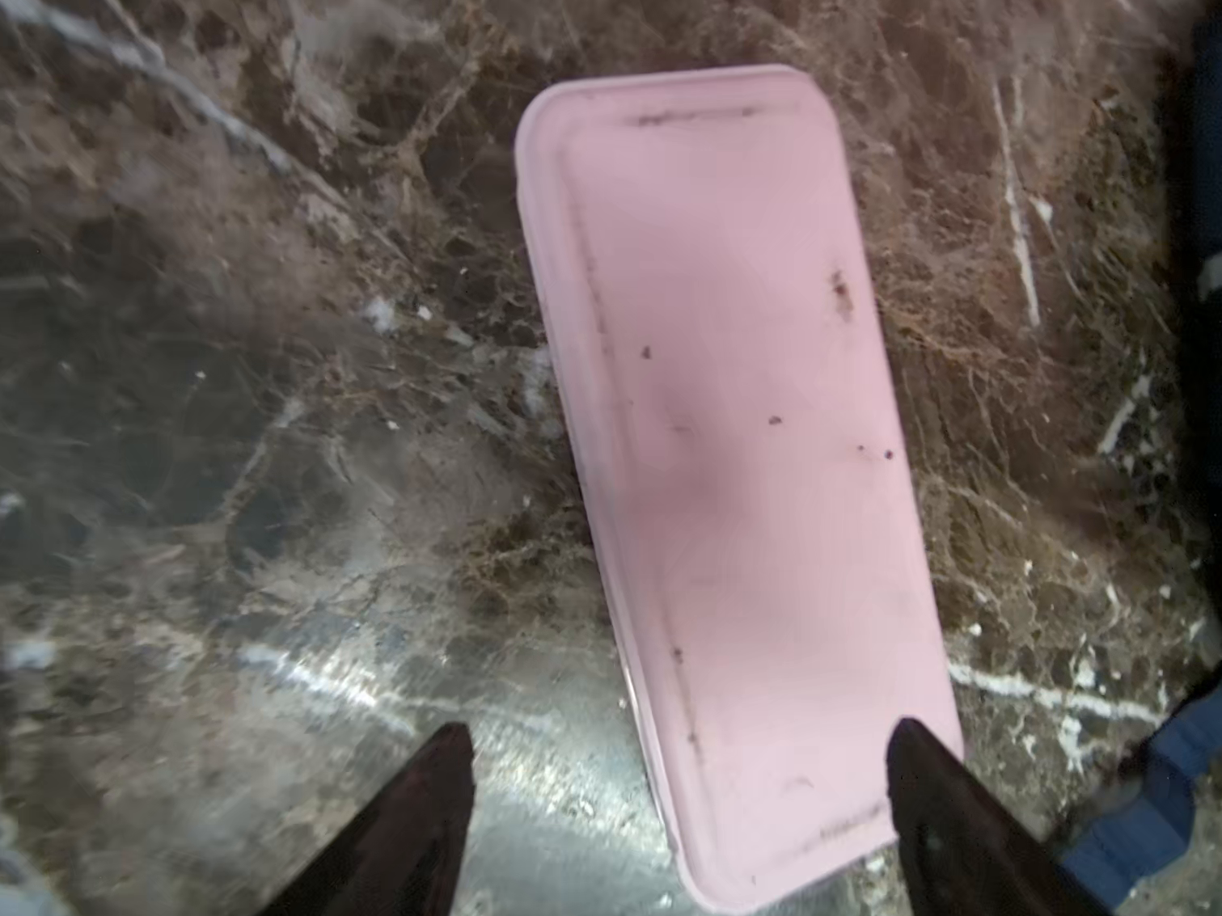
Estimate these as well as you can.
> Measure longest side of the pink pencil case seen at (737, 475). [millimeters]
Roughly 199 mm.
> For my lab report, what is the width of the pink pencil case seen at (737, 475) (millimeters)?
Looks like 89 mm.
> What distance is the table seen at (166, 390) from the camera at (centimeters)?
13.1 cm.
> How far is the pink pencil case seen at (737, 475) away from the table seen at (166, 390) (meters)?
Estimated: 0.140 m.
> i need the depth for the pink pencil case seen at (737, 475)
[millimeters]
It's roughly 139 mm from the lens.
